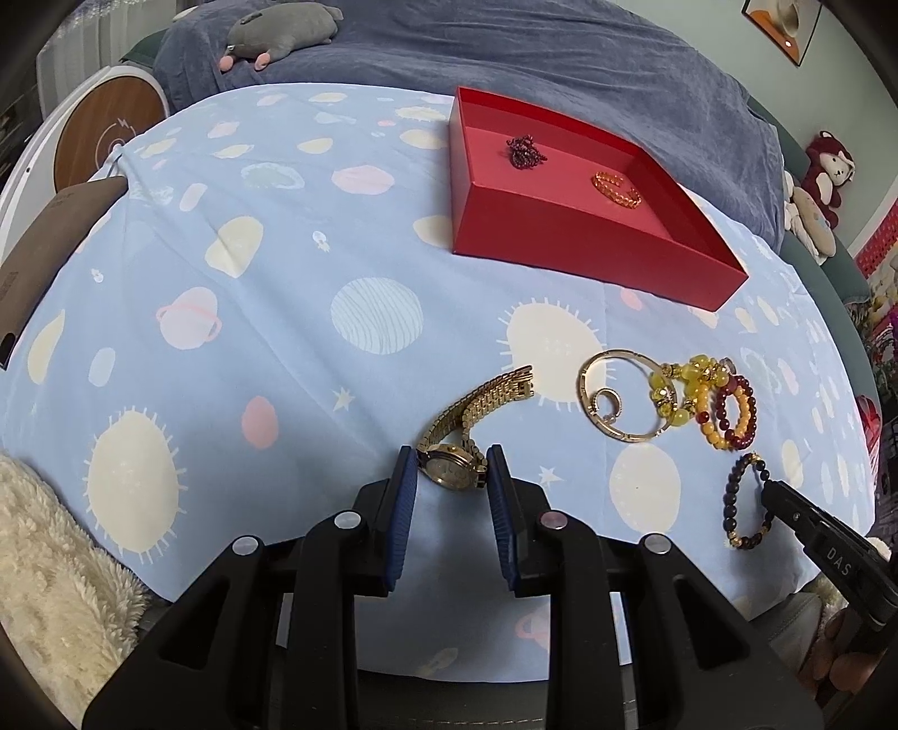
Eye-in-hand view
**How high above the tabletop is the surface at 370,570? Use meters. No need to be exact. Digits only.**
0.05

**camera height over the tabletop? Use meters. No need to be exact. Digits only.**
0.13

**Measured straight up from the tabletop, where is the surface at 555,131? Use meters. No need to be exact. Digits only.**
0.03

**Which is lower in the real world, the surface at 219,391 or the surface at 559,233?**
surface at 219,391

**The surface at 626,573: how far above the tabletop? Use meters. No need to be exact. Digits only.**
0.06

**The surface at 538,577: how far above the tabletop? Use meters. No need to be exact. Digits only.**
0.06

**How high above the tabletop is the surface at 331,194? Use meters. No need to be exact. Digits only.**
0.00

